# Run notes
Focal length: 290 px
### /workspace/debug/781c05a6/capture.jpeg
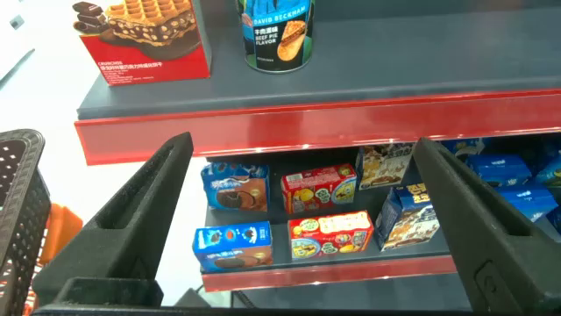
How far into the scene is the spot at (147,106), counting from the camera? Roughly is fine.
Approximately 231 mm.

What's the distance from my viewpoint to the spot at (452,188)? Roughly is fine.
Maybe 100 mm.

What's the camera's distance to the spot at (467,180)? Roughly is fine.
About 101 mm.

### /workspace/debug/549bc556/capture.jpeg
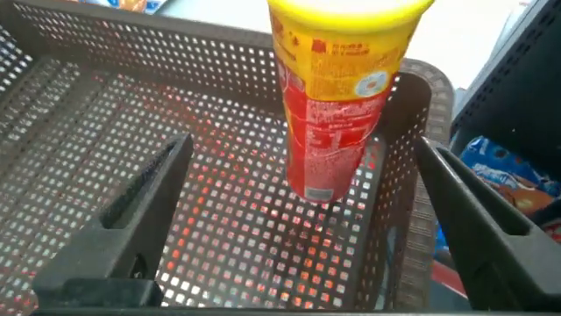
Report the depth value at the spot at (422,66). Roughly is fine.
I'd say 256 mm.

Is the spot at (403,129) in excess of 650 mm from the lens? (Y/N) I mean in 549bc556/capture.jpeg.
N

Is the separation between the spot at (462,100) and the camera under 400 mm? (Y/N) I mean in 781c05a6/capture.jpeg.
Y

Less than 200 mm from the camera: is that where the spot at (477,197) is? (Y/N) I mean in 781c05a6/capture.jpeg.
Y

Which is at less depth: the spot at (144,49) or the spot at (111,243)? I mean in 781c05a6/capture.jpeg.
Looks like the spot at (111,243).

